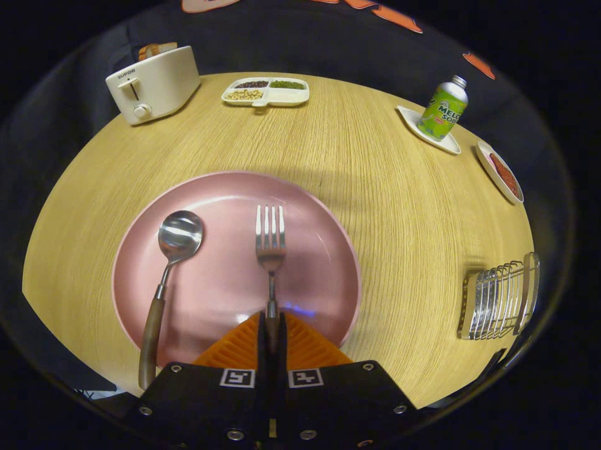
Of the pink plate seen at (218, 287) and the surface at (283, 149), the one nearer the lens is the pink plate seen at (218, 287).
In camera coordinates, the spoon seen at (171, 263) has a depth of 15.1 centimetres.
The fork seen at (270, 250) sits 17.4 centimetres from the camera.
